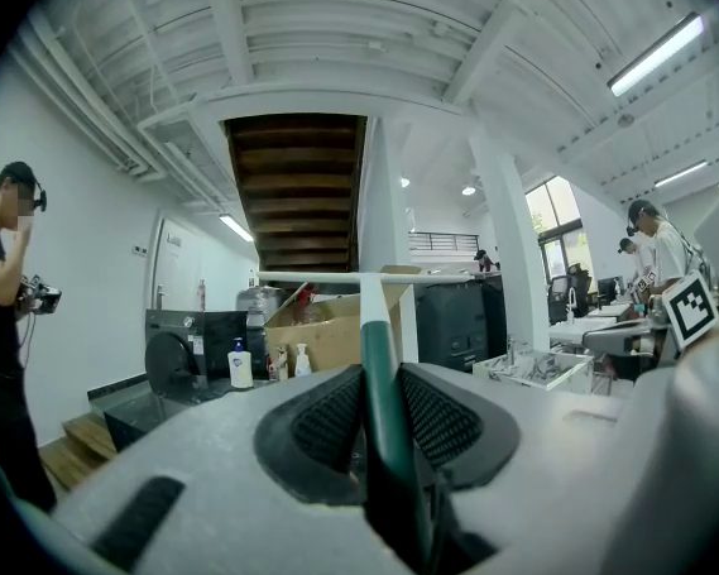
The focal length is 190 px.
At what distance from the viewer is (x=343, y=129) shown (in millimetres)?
1387

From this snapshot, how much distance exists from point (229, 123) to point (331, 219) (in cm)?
147.4

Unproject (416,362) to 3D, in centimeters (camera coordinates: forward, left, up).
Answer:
(107.2, -33.2, -44.8)

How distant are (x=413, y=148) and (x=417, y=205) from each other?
8.582 feet

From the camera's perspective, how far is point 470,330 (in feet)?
4.00

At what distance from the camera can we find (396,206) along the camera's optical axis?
1.15 metres

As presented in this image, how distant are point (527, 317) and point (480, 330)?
34.4 cm

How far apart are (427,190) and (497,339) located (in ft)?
17.57

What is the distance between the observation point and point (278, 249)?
7.782ft

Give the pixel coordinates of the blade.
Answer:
(345, 278)

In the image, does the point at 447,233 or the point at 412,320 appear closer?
the point at 412,320

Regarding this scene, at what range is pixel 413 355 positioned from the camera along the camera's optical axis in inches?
42.51

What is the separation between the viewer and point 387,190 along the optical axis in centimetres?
123.0

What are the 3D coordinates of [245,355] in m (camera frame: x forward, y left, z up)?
(0.699, 0.456, -0.277)

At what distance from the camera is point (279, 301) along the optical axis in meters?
1.97

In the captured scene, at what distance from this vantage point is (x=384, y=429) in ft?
0.26

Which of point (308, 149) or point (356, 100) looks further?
point (308, 149)

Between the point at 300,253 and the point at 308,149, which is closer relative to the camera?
the point at 308,149
